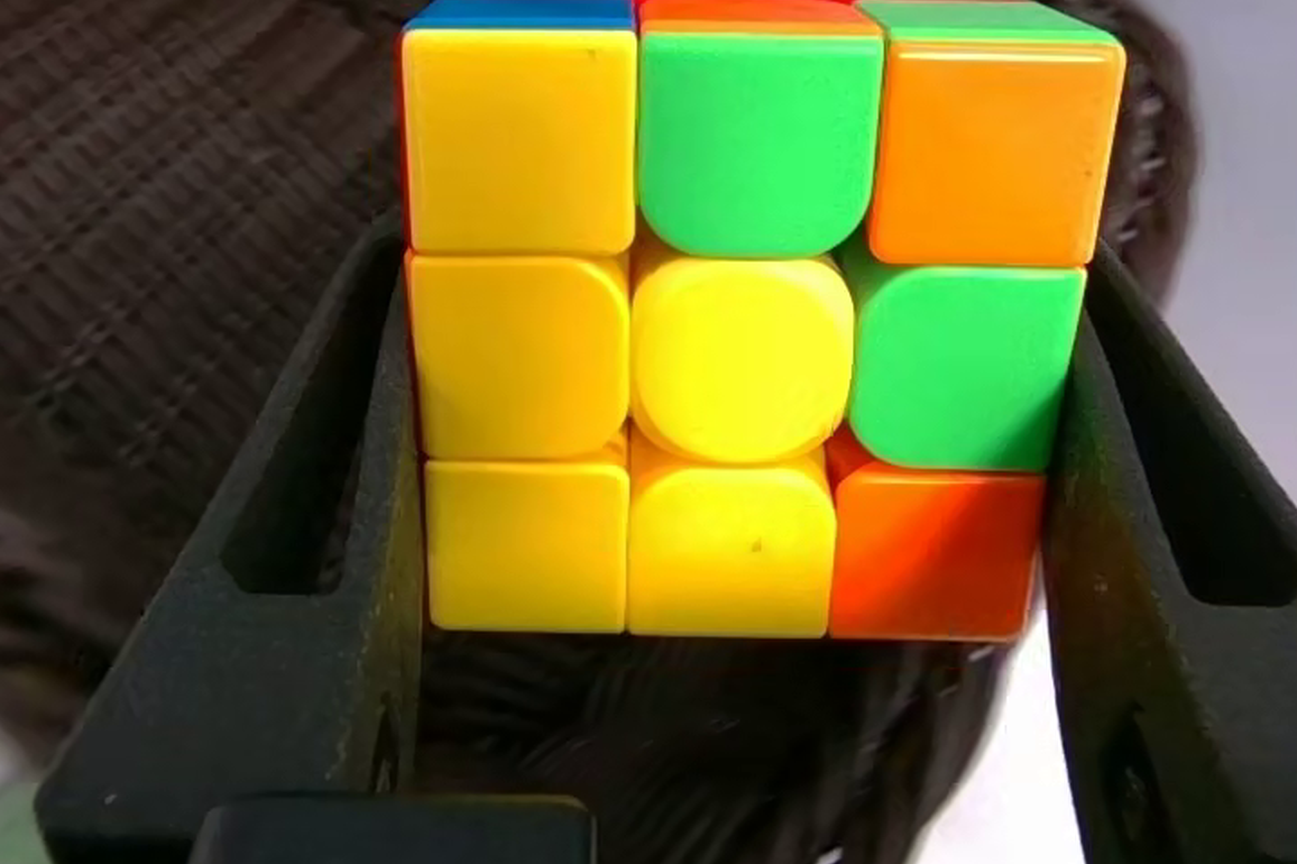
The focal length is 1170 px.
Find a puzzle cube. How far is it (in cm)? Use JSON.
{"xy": [742, 320], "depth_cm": 10.6}
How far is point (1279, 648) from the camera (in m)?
0.08
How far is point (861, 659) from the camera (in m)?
0.13
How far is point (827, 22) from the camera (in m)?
0.10
